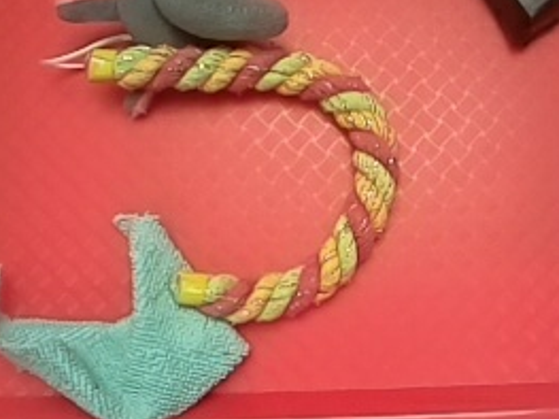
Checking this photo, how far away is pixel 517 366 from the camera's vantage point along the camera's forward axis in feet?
0.91

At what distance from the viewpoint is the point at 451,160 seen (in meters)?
0.29

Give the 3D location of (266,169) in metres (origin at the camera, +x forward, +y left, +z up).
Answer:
(0.294, 0.006, 0.017)

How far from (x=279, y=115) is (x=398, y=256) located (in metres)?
0.08

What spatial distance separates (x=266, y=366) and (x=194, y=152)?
3.69 inches

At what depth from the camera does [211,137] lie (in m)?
0.30

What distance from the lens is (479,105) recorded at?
0.29 metres

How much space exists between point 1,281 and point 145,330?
0.230 feet

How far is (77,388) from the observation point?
0.27 metres

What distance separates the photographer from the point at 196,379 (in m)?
0.27

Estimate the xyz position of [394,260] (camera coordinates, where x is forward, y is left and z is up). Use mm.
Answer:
(285, -47, -21)

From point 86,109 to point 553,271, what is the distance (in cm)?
20.7

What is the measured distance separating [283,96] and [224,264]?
74 millimetres

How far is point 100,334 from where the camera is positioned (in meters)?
0.28

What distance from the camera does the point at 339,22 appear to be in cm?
29.8

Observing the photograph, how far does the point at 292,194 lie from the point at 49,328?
111mm

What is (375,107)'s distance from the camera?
0.925 feet

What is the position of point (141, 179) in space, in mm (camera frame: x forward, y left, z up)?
(298, 58, 13)
